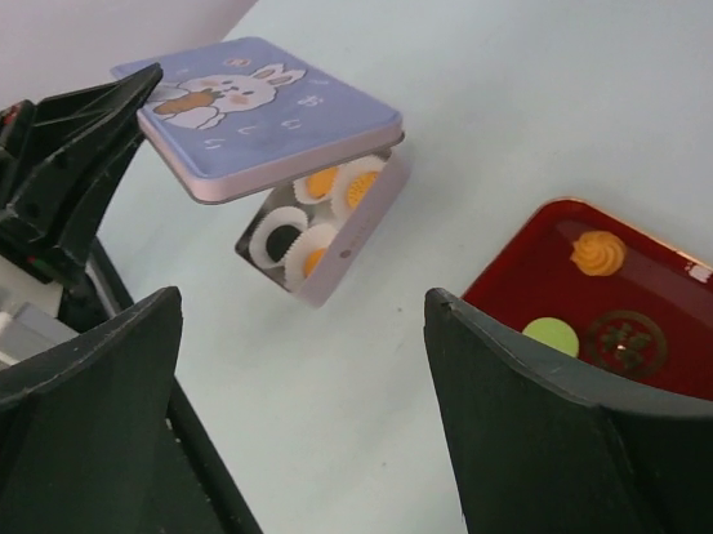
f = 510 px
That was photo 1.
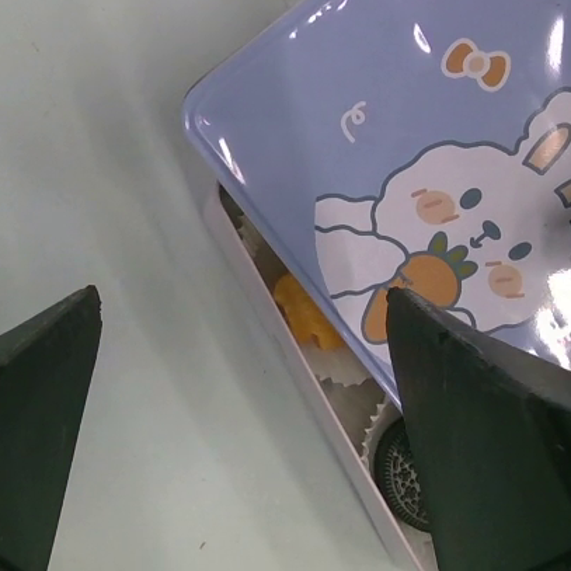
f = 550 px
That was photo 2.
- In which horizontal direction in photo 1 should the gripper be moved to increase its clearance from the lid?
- Right.
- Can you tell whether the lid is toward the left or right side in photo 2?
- Right.
